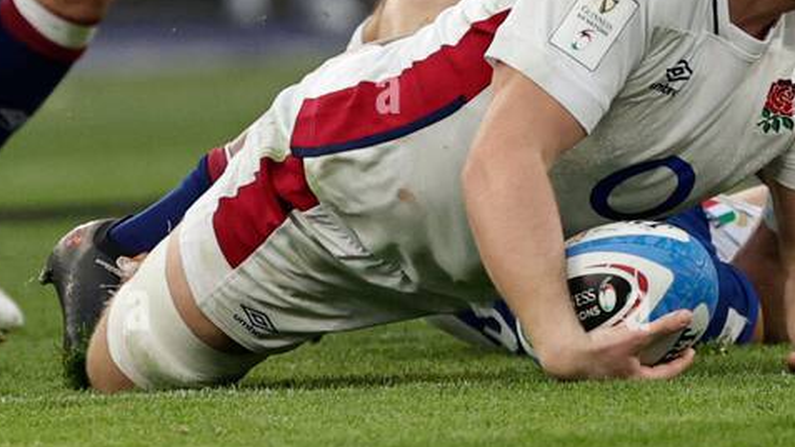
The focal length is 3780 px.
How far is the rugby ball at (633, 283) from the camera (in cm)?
597.7
